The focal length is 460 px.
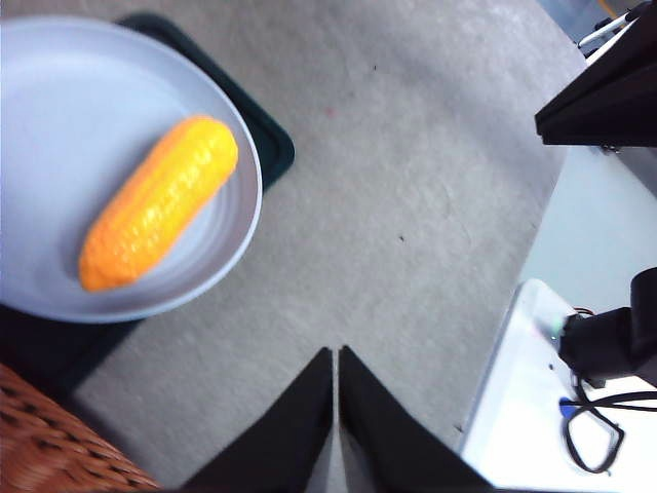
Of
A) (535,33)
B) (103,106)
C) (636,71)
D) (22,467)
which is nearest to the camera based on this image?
(636,71)

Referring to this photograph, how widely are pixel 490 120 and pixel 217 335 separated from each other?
41.6 cm

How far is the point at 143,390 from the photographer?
0.28 m

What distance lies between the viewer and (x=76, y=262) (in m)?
0.28

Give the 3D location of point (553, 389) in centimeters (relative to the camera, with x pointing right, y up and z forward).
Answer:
(20.5, -13.5, 44.3)

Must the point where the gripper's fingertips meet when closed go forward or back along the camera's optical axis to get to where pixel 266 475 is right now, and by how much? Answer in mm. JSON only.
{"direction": "back", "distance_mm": 54}

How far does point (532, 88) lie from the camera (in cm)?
63.2

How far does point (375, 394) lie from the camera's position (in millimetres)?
93

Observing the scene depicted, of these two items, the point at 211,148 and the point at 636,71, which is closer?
the point at 636,71

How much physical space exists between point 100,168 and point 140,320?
0.11 m

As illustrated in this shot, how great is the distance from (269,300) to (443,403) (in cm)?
16.8

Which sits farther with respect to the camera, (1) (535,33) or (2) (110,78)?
(1) (535,33)

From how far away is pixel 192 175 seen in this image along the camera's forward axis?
29.3 cm

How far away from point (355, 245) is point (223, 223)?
4.75 inches

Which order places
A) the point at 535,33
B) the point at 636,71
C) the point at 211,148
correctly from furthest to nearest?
the point at 535,33 → the point at 211,148 → the point at 636,71

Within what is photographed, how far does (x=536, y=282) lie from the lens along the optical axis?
490 millimetres

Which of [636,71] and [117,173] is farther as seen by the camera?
[117,173]

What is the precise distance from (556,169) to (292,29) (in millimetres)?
365

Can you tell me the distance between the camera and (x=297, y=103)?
1.396ft

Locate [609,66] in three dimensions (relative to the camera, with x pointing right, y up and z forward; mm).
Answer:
(108, 72, 185)

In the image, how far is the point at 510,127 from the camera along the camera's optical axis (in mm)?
574

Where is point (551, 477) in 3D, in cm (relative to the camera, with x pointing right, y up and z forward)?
(18.6, -19.9, 40.4)

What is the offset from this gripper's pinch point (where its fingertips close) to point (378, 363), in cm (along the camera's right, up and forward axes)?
(3.2, -6.2, 24.6)

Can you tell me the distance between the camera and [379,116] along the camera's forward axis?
18.53 inches

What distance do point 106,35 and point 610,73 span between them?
0.31 m

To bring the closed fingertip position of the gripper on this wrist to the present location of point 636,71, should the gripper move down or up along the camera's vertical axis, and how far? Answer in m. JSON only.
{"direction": "up", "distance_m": 0.096}

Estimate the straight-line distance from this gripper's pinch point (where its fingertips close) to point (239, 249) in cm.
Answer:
20.1
